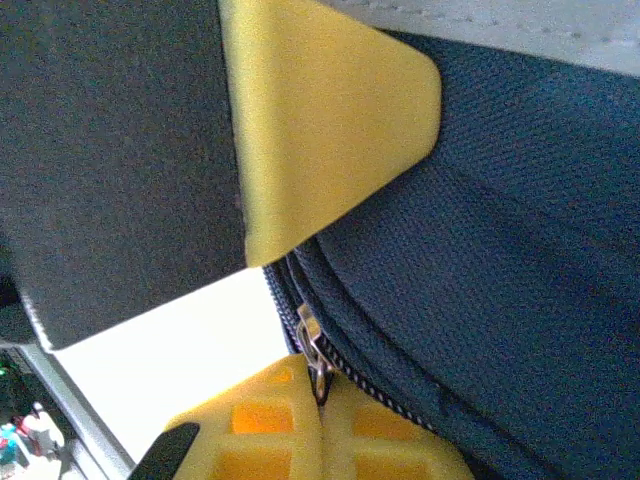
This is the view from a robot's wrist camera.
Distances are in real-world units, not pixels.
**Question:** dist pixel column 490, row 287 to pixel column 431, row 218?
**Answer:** Looks like 16 millimeters.

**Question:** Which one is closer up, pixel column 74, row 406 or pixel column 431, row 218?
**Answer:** Pretty sure it's pixel column 431, row 218.

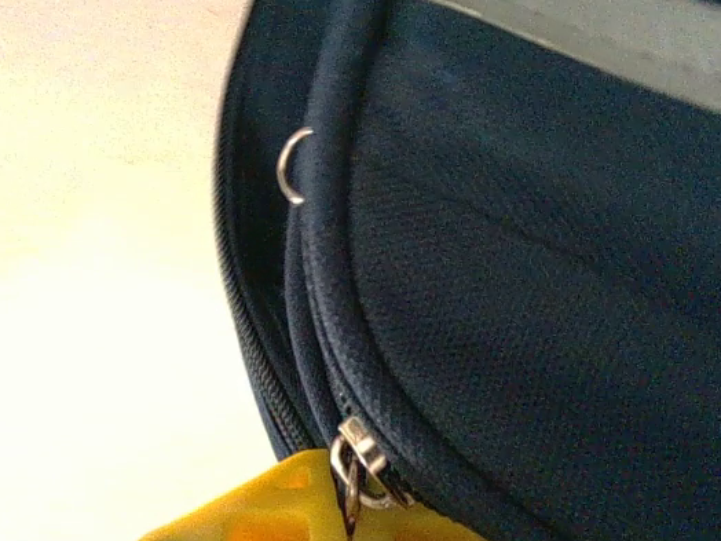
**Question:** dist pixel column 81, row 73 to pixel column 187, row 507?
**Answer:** Looks like 161 millimeters.

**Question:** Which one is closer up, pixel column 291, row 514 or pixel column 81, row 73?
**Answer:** Pretty sure it's pixel column 291, row 514.

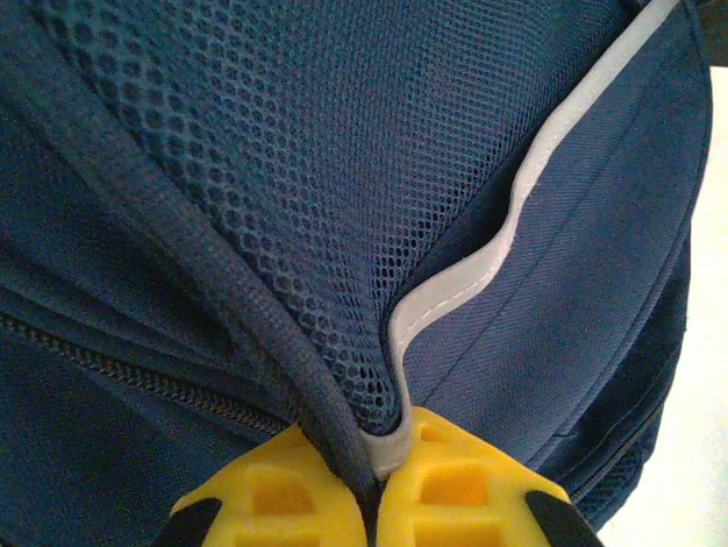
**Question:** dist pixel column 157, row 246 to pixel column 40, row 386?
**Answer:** Looks like 69 millimeters.

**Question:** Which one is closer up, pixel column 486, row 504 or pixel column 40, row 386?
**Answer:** Pretty sure it's pixel column 486, row 504.

